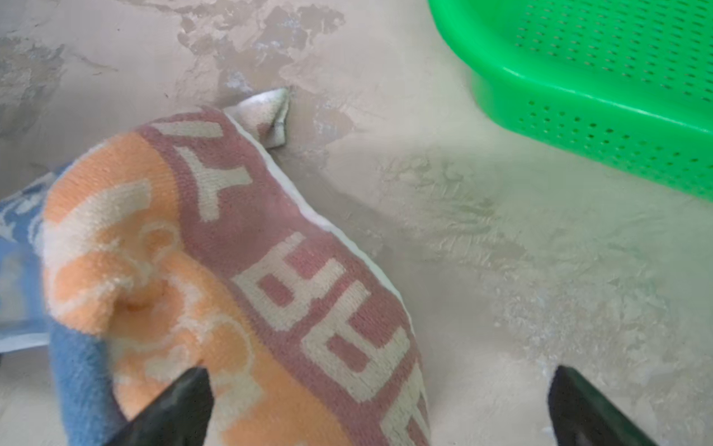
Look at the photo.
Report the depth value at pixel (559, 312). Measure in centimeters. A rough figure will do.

Maybe 20 cm.

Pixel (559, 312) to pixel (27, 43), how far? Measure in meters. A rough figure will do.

That's roughly 0.42 m.

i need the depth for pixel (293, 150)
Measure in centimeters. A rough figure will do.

Estimated at 25 cm.

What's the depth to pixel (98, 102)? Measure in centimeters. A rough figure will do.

About 28 cm.

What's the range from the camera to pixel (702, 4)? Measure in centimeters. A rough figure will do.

The depth is 23 cm.

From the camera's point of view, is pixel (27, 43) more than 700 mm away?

no

